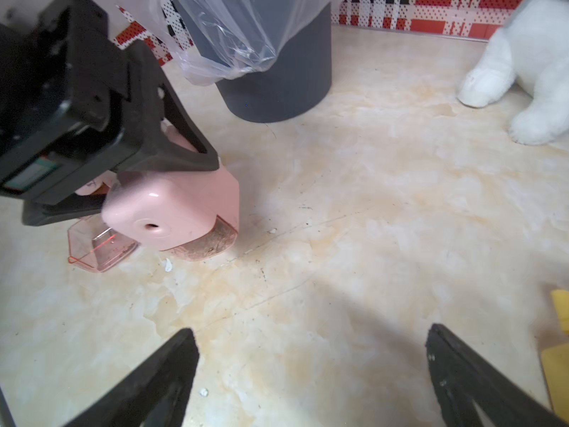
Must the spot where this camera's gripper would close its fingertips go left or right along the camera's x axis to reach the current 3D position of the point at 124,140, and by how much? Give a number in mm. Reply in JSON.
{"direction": "left", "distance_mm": 79}

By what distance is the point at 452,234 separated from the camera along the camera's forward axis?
0.220m

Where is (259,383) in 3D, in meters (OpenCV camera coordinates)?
(-0.019, 0.127, 0.196)

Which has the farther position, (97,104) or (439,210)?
(439,210)

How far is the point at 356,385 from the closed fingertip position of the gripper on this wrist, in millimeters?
119

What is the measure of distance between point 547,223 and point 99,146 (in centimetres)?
34.7

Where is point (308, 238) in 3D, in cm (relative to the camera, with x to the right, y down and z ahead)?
(2.7, 2.4, 25.6)

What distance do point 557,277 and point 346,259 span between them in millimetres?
177

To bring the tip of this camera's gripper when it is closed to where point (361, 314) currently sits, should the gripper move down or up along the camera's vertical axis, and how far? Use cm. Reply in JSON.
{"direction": "down", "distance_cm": 3.3}

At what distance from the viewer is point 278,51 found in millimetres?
261

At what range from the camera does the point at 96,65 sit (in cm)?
11.0

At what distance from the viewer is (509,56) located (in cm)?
25.6

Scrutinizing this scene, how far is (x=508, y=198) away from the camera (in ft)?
0.739

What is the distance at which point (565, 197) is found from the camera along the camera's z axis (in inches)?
8.32

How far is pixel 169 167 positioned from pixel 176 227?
38mm

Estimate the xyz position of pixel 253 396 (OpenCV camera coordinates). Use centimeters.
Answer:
(-2.3, 13.4, 19.3)

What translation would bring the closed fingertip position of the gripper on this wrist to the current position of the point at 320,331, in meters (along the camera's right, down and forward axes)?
(0.022, 0.045, 0.110)

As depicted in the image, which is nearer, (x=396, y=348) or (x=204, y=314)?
(x=396, y=348)

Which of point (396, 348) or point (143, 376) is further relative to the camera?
point (396, 348)

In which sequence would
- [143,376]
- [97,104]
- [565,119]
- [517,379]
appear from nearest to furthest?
[143,376], [97,104], [517,379], [565,119]

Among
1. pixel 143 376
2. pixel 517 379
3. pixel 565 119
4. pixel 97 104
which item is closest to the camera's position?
pixel 143 376

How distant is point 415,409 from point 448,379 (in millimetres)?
119

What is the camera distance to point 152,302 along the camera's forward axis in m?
0.260

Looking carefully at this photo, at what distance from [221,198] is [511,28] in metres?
0.362

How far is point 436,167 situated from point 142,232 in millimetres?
296

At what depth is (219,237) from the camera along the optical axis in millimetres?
192

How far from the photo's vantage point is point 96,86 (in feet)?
0.350
